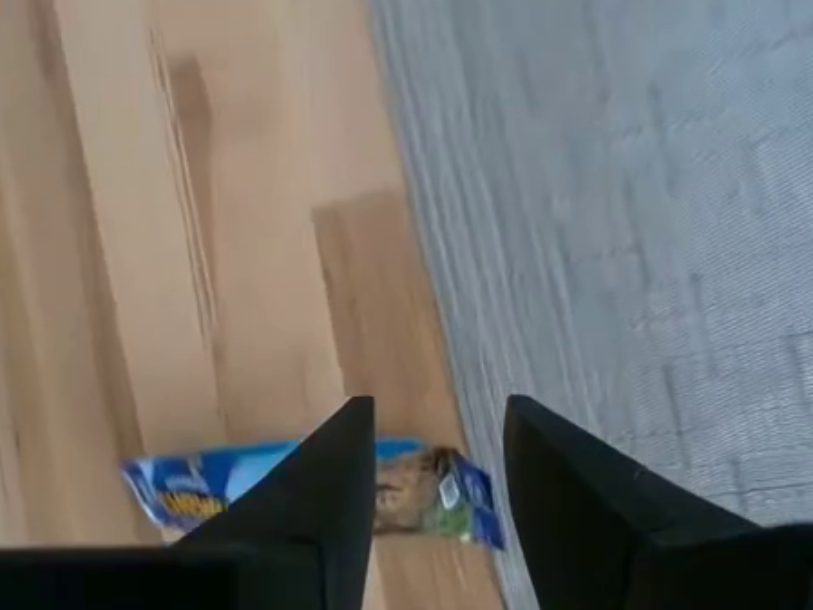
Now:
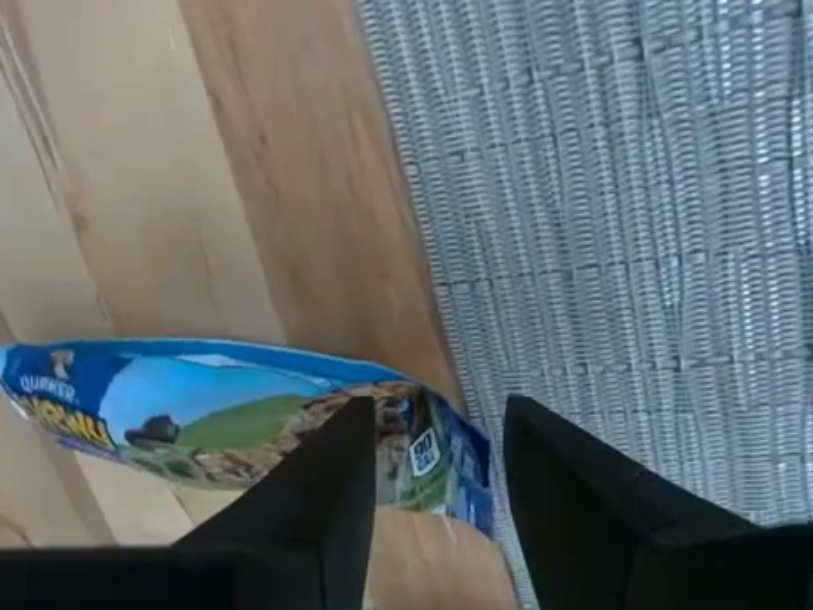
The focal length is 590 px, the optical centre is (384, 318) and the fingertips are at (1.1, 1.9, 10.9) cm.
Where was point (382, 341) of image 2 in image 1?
[419, 425]
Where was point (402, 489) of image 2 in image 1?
[439, 519]
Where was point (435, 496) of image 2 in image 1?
[460, 525]
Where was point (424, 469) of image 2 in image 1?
[450, 503]
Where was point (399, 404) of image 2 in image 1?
[430, 460]
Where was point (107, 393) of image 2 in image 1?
[228, 482]
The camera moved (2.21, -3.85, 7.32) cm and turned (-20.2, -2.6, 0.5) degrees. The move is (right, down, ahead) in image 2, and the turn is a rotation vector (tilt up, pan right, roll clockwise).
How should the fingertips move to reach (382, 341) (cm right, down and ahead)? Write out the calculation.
Same point in image 1: (419, 425)
Lens distortion: small
With the camera's turn undone = (419, 425) rotated by (20.2, 2.6, -0.5) degrees = (446, 214)
Parallax in y = 214 - 341 = -127 px
Pixels from centre = 214 - 318 = -104 px
Depth = (focal length * move down - pixels from centre * move ahead) / parallax = (590 * (-3.85) - (-104) * 7.32) / (-127) = (-2271.5 - (-761.28)) / (-127) = -1510.22 / (-127) = 11.9 cm
Right of the camera = (x - centre x) * depth / focal length = (382 - 384) * 11.9 / 590 = 0.0 cm
Down from the camera = (y - centre y) * depth / focal length = (341 - 318) * 11.9 / 590 = 0.5 cm
From the fingertips = (right, down, depth) - fingertips = (0.0, 0.5, 11.9) - (1.1, 1.9, 10.9) = (-1.1, -1.4, 1.0) cm
Is that point where the fingertips would close? maybe
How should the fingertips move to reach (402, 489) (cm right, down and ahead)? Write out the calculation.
Same point in image 1: (439, 519)
Lens distortion: small
With the camera's turn undone = (439, 519) rotated by (20.2, 2.6, -0.5) degrees = (464, 304)
Parallax in y = 304 - 489 = -185 px
Pixels from centre = 304 - 318 = -14 px
Depth = (focal length * move down - pixels from centre * move ahead) / parallax = (590 * (-3.85) - (-14) * 7.32) / (-185) = (-2271.5 - (-102.48)) / (-185) = -2169.02 / (-185) = 11.7 cm
Right of the camera = (x - centre x) * depth / focal length = (402 - 384) * 11.7 / 590 = 0.4 cm
Down from the camera = (y - centre y) * depth / focal length = (489 - 318) * 11.7 / 590 = 3.4 cm
From the fingertips = (right, down, depth) - fingertips = (0.4, 3.4, 11.7) - (1.1, 1.9, 10.9) = (-0.7, 1.5, 0.8) cm
Is that point where the fingertips would close? maybe
